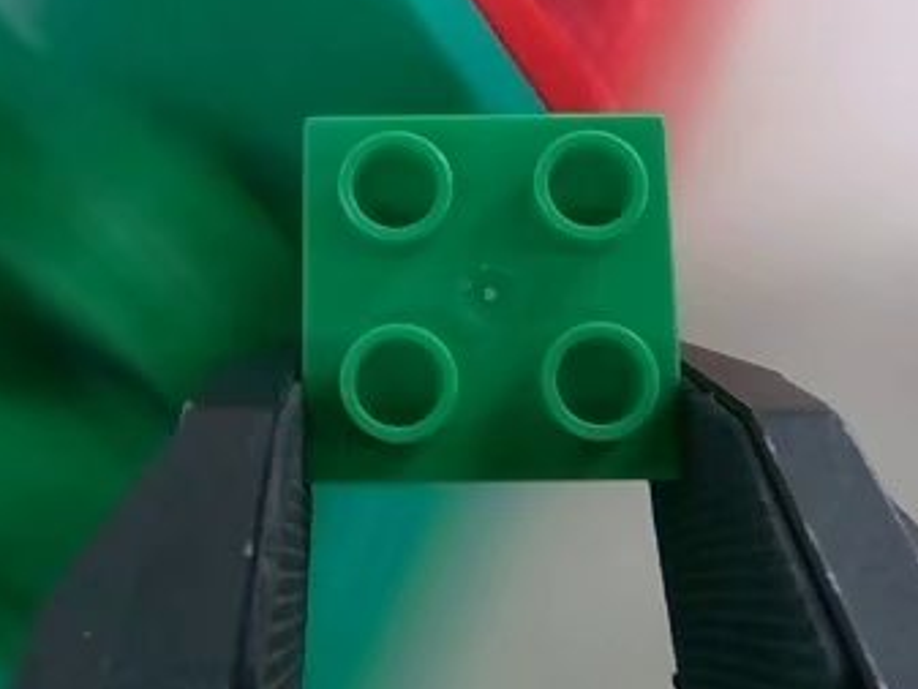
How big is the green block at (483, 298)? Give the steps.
Real size: about 3.0 cm
Opposite edges: (305, 300), (670, 296)
Apparent size = sqrt((670 - 305)^2 + (300 - 296)^2) = 365 px
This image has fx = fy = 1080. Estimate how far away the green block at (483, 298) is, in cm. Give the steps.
Distance from the camera = focal length * real size / apparent size = 1080 * 3.0 / 365 = 8.9 cm
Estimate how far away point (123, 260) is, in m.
0.174
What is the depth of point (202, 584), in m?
0.062
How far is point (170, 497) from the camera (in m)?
0.068
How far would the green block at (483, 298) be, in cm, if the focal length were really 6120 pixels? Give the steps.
Distance from the camera = focal length * real size / apparent size = 6120 * 3.0 / 365 = 50.3 cm
